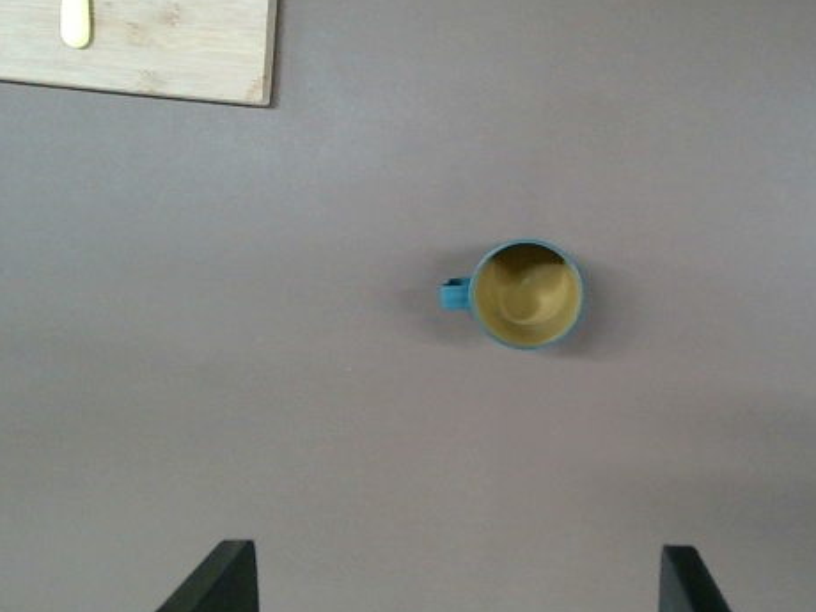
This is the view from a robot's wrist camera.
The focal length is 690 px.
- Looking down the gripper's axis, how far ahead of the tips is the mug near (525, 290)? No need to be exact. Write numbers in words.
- Four hundred forty-one millimetres.
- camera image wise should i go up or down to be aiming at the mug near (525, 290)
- Up.
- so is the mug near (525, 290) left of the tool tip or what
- Nope.
